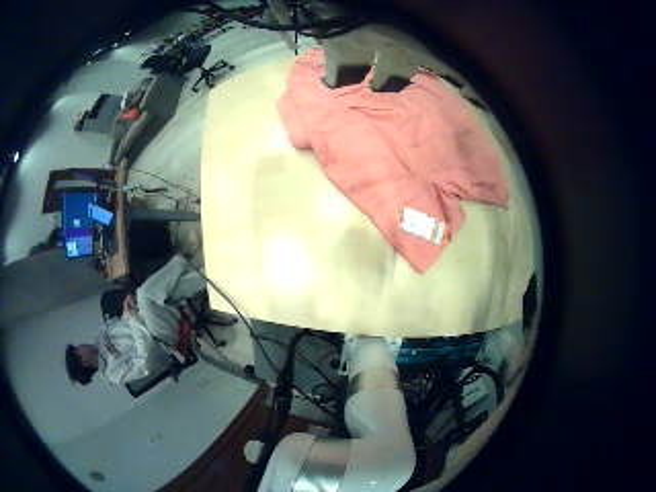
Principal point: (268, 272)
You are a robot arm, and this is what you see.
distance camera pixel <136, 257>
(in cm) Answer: 120.1 cm.
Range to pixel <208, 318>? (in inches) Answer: 58.5 in.
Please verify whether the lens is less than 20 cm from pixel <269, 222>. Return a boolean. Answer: False
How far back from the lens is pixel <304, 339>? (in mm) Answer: 497 mm.
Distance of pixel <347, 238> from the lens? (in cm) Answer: 24.9 cm.
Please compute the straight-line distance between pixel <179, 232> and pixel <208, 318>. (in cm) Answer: 97.4 cm.
